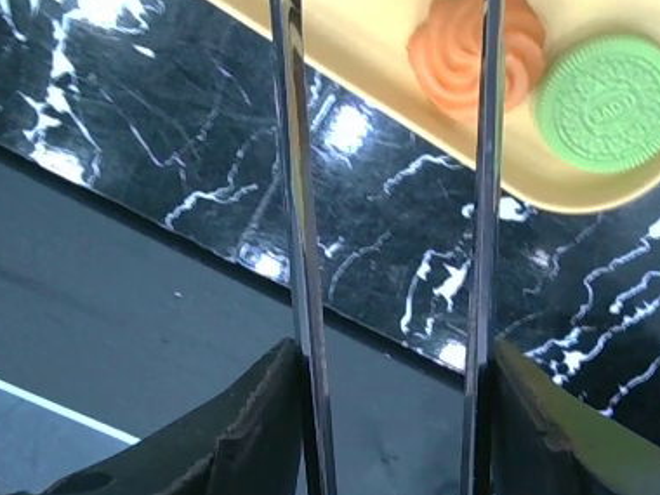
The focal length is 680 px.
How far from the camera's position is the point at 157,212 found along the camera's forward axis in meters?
0.272

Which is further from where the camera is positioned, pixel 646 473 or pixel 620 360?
pixel 620 360

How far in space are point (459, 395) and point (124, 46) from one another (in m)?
0.194

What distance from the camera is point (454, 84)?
0.677ft

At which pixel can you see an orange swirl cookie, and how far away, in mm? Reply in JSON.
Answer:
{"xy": [475, 49], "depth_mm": 199}

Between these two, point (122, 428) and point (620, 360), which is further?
point (122, 428)

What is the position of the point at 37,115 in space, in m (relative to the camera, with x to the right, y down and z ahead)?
(-0.104, -0.047, 0.257)

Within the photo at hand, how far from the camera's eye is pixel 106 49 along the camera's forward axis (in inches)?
9.34

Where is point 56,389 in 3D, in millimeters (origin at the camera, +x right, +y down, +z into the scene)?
(-130, 68, 338)

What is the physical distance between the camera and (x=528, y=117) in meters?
0.220

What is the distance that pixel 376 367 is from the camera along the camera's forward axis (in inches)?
11.71

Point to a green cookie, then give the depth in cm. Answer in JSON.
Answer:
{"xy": [610, 101], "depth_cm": 20.4}

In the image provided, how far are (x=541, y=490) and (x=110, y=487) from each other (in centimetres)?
5.3

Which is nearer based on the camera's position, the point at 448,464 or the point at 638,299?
the point at 638,299

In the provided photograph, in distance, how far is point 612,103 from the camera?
8.03 inches

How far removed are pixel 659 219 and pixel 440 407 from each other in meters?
0.128

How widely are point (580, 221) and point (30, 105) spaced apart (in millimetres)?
202

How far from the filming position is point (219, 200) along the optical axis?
0.264 m

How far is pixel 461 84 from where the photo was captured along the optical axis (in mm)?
205
